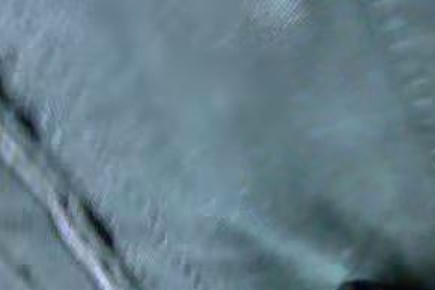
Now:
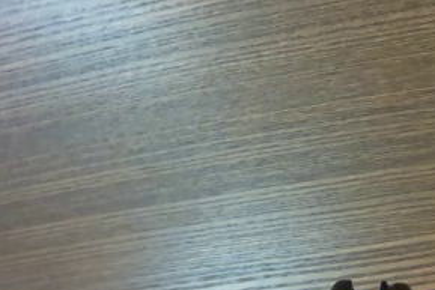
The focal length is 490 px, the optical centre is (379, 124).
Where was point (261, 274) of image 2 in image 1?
out of view
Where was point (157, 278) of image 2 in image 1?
out of view
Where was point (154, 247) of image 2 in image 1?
out of view
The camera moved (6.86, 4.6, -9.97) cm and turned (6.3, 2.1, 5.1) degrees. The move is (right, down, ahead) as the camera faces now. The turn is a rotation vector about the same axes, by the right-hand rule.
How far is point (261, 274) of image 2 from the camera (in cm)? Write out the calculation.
Same point in image 1: out of view, so can't triangulate
Depth ≈ 23.0 cm
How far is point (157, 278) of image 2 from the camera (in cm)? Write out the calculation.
Same point in image 1: out of view, so can't triangulate
Depth ≈ 23.5 cm
